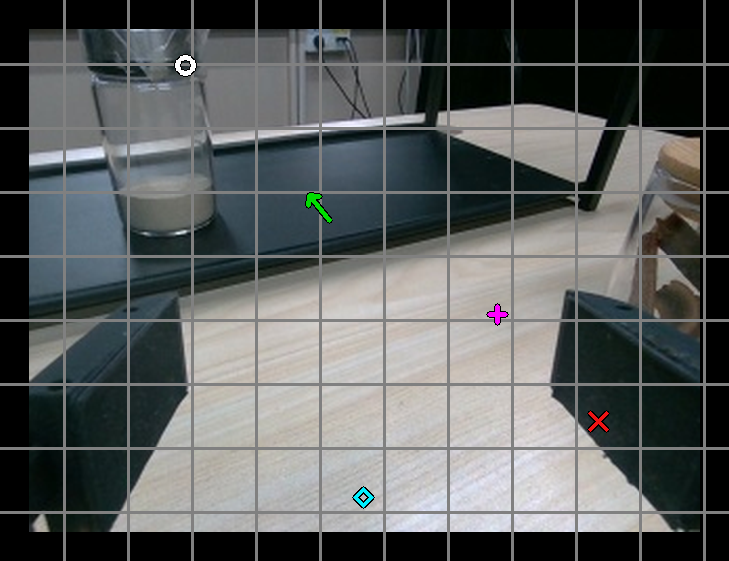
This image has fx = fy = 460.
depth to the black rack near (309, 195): 0.32 m
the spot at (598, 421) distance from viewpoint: 0.08 m
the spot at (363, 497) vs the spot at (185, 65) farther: The spot at (185, 65)
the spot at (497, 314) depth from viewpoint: 0.23 m
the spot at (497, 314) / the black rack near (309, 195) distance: 0.16 m
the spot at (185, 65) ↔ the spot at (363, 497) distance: 0.21 m
